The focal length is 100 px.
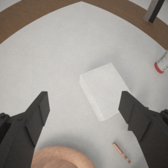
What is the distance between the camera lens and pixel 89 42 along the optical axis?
29.4cm

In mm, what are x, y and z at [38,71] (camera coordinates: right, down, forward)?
(-117, -33, 239)

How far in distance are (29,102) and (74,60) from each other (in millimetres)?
154

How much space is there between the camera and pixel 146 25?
6.503 feet

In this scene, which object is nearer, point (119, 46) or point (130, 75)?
point (130, 75)

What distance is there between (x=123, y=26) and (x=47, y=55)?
33.6 cm

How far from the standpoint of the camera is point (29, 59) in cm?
25.2

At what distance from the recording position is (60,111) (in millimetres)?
205

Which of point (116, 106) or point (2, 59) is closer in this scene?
point (116, 106)

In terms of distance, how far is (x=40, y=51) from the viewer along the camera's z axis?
0.266 m

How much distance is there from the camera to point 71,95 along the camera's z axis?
0.728 feet

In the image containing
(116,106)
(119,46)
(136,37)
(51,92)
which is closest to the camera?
(116,106)

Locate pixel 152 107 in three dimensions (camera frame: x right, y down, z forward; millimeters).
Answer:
(187, 63, 225)

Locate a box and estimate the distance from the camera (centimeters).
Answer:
[103, 90], 18.9 centimeters

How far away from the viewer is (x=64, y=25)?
326 millimetres

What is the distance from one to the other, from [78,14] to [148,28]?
2599mm

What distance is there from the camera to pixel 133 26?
1.226 feet

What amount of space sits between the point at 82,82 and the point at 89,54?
0.353 ft
